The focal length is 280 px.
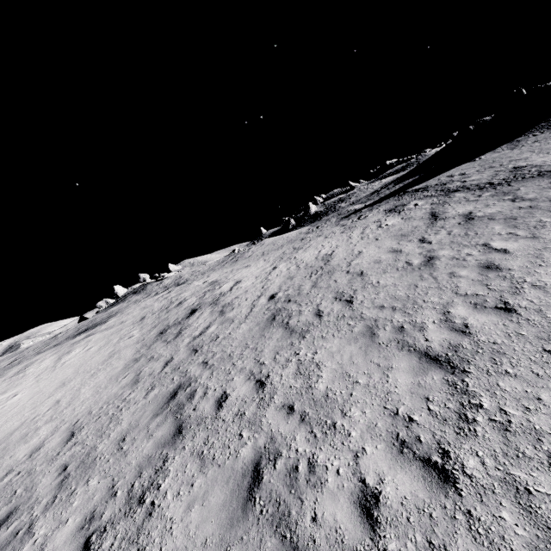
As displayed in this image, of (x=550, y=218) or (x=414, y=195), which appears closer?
(x=550, y=218)

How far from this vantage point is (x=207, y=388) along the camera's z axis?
768cm

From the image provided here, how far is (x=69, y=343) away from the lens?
16219 millimetres

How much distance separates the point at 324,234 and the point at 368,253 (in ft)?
34.5

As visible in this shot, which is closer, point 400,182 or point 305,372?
point 305,372

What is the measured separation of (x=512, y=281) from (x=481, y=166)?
63.3 ft

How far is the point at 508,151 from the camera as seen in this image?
866 inches

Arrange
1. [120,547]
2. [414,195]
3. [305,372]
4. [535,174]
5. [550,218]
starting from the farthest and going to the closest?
[414,195] → [535,174] → [550,218] → [305,372] → [120,547]

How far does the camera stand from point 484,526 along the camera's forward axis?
3.08m

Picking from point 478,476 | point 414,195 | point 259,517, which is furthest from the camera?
point 414,195

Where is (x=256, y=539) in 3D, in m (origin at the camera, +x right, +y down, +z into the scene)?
(-0.27, 3.66, 3.82)

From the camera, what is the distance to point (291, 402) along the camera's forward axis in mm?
5980

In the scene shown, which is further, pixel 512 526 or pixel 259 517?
pixel 259 517

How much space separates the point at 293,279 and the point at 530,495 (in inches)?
443

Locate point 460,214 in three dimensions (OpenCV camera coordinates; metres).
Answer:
(8.67, -2.85, 12.94)

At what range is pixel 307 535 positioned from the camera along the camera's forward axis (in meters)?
3.64

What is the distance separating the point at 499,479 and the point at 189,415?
6.08 m

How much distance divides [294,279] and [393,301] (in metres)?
6.32

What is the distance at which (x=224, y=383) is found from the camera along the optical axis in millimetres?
7605

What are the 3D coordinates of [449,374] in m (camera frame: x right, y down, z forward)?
(3.21, 1.83, 5.07)

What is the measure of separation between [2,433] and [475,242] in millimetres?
17179

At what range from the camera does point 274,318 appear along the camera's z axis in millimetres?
10320

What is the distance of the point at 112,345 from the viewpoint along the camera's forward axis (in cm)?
1378
